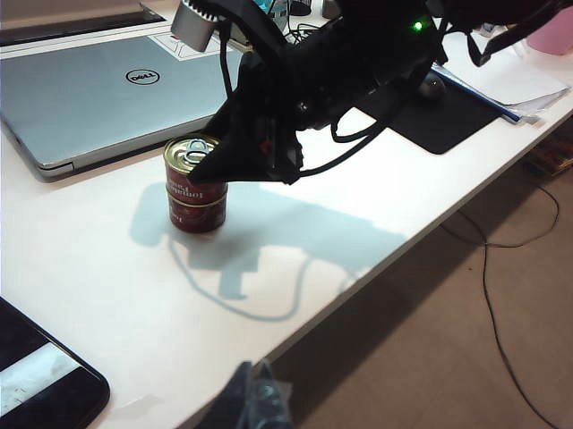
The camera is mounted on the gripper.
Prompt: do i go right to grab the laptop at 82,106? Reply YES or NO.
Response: NO

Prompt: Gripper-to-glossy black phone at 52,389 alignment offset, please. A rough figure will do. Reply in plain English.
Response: The lateral and vertical move bringing the gripper in line with the glossy black phone at 52,389 is 142 millimeters to the left and 138 millimeters down.

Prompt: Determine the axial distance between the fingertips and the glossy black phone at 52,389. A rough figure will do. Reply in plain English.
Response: Measured along the approach axis, the fingertips are short of the glossy black phone at 52,389 by 103 millimeters.

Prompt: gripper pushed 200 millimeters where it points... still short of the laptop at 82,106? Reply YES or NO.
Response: YES

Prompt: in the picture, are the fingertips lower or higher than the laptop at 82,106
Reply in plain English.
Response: The fingertips are lower in the picture.

